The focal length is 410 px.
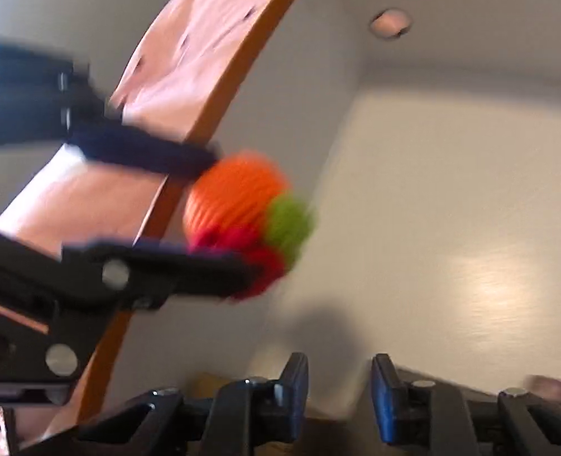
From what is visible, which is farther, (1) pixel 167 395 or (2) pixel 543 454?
(1) pixel 167 395

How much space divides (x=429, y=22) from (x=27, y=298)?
0.889ft

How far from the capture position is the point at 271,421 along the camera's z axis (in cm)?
9.0

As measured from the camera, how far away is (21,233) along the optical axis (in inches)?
10.45

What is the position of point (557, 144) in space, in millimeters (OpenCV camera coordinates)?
(172, -58, 220)

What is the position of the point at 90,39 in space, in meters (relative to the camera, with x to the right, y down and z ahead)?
(-0.647, -0.632, 1.197)

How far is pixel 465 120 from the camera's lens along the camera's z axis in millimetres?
257

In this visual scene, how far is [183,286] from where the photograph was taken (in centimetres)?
12.8

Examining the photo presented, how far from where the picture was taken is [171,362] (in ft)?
0.66

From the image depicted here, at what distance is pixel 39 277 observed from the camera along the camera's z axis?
3.61 inches

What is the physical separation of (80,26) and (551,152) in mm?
1402

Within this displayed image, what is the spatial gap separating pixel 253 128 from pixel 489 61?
170 mm

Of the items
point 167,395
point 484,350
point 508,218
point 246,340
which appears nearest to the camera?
point 167,395

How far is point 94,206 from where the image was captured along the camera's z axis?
0.27 m

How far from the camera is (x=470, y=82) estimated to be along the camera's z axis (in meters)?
0.27

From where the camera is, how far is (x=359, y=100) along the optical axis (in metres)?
0.31

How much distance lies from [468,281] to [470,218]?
0.04 m

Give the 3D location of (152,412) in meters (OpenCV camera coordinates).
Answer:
(-0.029, 0.039, 0.082)

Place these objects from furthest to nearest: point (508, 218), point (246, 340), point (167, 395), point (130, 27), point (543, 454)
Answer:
point (130, 27)
point (246, 340)
point (508, 218)
point (167, 395)
point (543, 454)

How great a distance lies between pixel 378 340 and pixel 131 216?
17.7 cm

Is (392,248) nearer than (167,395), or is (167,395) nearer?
(167,395)

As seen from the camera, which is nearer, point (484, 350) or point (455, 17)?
point (484, 350)

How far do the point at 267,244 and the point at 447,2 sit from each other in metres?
0.20
